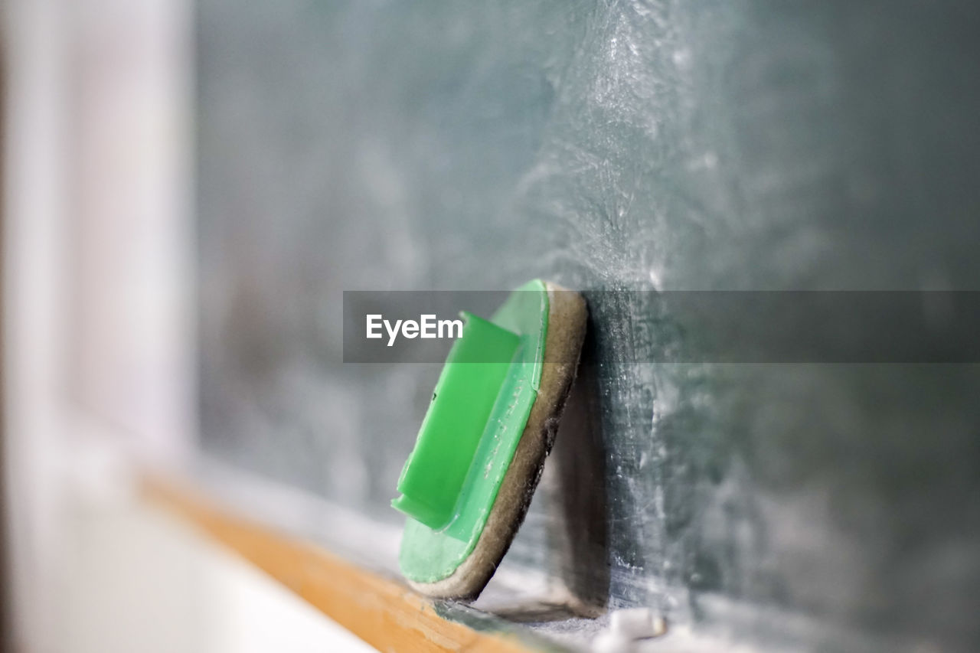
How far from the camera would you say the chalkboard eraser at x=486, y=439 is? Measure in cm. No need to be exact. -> 41 centimeters
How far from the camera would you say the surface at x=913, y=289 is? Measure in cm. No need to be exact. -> 30 centimeters
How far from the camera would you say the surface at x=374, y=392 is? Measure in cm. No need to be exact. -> 57 centimeters
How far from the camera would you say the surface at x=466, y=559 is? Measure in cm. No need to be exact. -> 39 centimeters
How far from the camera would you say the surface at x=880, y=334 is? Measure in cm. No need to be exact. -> 30 centimeters
